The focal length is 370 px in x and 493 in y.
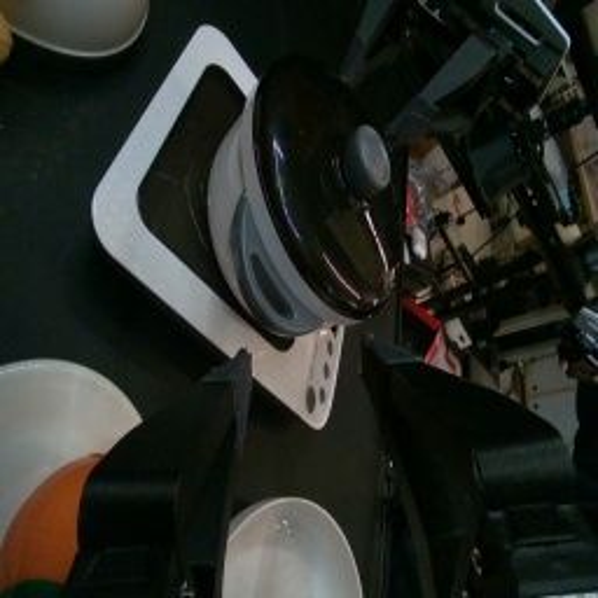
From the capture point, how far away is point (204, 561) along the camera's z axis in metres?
0.099

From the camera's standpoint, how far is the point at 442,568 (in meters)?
0.099

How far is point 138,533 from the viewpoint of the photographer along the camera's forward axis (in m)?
0.068

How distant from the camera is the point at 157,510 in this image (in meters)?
0.069

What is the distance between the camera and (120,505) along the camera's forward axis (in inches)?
2.71
